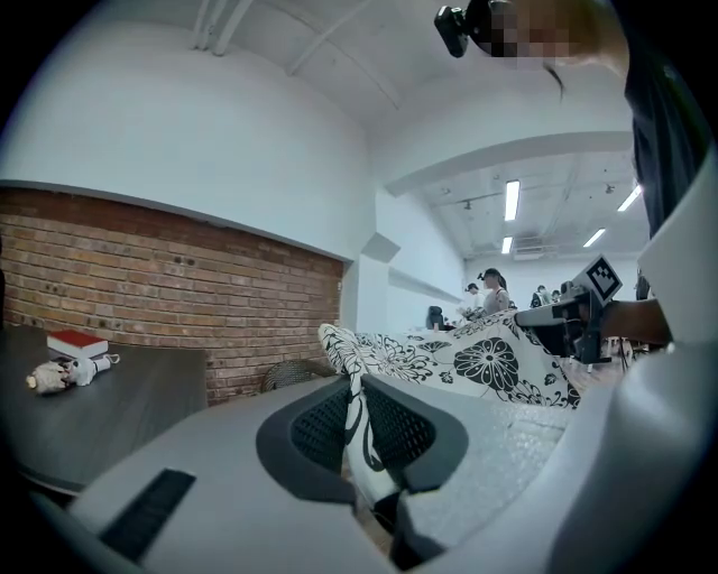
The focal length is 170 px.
The spot at (384, 408) appears at a camera distance of 8 cm.
Relative to the camera, the spot at (369, 240) is deeper than the spot at (240, 258) by 43 cm.
Of the spot at (265, 317) and the spot at (425, 164), nearest the camera position is the spot at (265, 317).
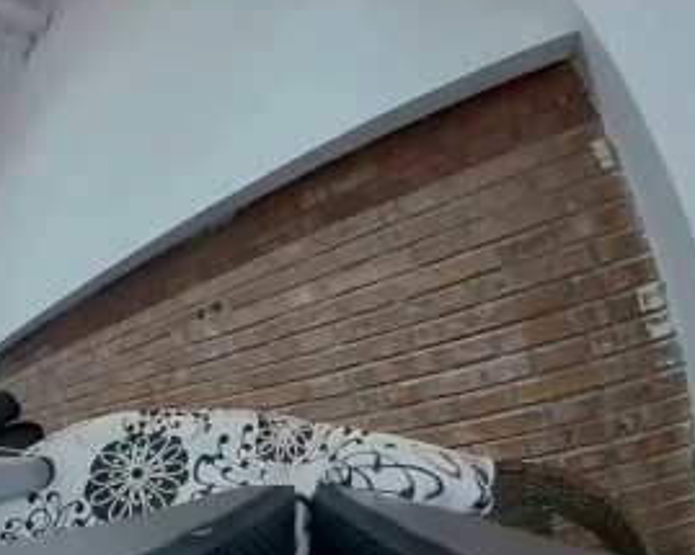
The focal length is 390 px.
The spot at (388, 336) appears at a camera distance of 92 cm.
Relative to the camera, the spot at (63, 210) is deeper than the spot at (319, 143) by 40 cm.
Of the spot at (272, 83) and the spot at (621, 419), nearest the camera position is the spot at (621, 419).
